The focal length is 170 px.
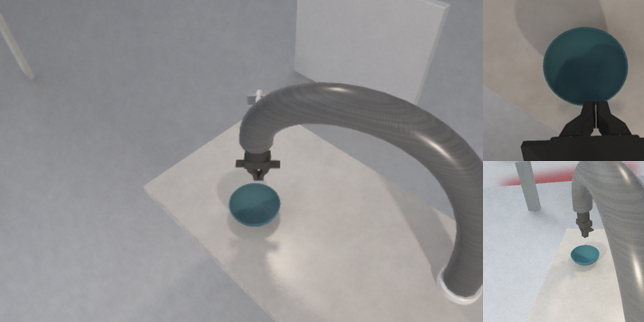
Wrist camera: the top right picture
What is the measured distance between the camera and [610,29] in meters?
0.276

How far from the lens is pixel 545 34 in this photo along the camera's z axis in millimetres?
300

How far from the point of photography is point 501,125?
134.8 cm

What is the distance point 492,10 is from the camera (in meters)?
0.298

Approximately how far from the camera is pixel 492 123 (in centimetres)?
135.2

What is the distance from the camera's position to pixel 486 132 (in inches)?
54.81

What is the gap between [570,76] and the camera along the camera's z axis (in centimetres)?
31.8

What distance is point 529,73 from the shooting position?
338mm

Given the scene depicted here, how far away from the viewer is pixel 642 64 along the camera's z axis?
11.49 inches
